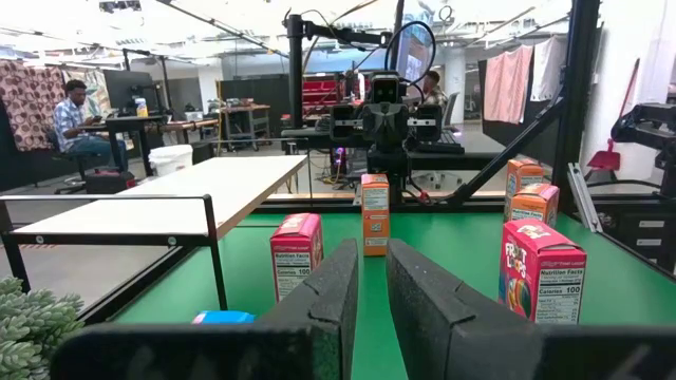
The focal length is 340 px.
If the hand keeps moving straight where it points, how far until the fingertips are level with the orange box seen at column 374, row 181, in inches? That'd be 16.6in.
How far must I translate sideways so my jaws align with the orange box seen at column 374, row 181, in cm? Close to 4.1cm to the right.
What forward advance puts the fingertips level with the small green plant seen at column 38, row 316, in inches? 4.2in along the approach axis.
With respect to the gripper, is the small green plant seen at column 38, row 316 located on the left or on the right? Confirmed: left.
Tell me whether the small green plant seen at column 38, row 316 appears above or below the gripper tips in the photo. In the photo, the small green plant seen at column 38, row 316 is below the gripper tips.
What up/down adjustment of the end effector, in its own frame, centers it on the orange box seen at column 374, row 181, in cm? It's 11.2cm down in the gripper's frame.
